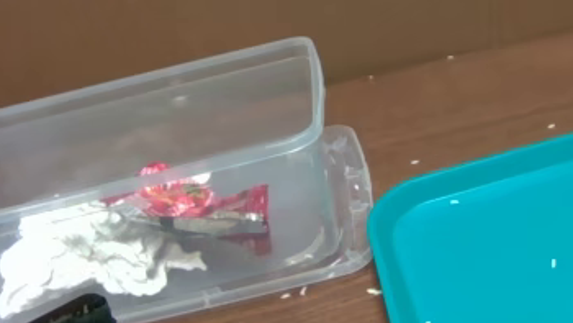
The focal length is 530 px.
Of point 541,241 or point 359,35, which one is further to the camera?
point 359,35

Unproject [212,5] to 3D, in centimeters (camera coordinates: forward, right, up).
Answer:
(59.0, -7.9, 17.0)

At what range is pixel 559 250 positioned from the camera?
30.3cm

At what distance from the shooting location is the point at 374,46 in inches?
23.69

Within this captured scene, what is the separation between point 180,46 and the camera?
0.619m

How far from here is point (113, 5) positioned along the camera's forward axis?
0.598 meters

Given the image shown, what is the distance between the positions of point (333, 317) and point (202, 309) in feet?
0.302

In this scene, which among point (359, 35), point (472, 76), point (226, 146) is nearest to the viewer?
point (226, 146)

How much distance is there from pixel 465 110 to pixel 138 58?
373 mm

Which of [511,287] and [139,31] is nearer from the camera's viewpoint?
[511,287]

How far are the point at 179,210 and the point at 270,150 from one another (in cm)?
7.4

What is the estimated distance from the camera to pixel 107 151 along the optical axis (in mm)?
499

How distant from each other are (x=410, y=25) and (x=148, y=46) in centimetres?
29.6

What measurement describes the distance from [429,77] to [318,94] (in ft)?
0.848

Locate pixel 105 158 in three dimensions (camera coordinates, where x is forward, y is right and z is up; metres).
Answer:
(0.502, -0.157, 0.004)

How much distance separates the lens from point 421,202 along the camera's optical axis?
1.249 ft

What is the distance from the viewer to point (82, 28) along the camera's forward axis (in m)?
0.617

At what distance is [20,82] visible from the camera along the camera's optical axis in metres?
0.659

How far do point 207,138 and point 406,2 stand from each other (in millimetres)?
268

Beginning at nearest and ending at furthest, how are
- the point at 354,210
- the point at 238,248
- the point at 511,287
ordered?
the point at 511,287 < the point at 238,248 < the point at 354,210

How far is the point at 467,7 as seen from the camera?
567mm

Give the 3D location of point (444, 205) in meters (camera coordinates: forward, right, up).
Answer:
(0.372, 0.114, -0.032)

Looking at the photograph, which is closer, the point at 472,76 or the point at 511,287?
the point at 511,287
